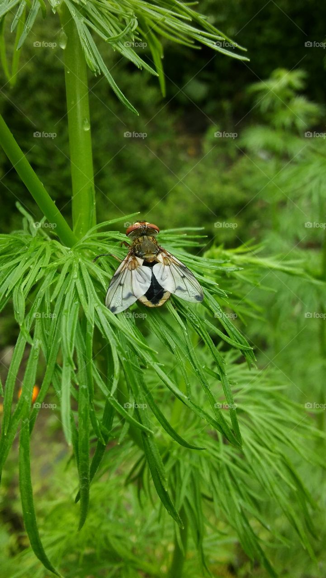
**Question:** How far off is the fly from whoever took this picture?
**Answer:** 8.0 cm

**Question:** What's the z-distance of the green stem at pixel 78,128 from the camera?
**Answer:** 8.6 cm

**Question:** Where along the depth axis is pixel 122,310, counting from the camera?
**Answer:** 7.5 cm

